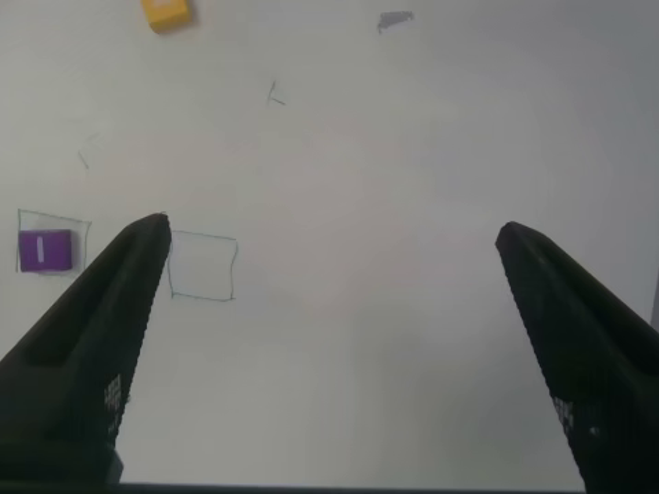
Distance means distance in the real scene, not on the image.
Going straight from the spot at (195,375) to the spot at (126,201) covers 0.141 metres.
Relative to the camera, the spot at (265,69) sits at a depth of 0.328 metres.
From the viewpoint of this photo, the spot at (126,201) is 0.319 metres away.
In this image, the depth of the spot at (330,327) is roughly 0.344 metres.
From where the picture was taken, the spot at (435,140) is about 0.347 metres away.
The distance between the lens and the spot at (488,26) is 0.347 metres.
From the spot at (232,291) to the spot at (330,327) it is 0.079 metres.
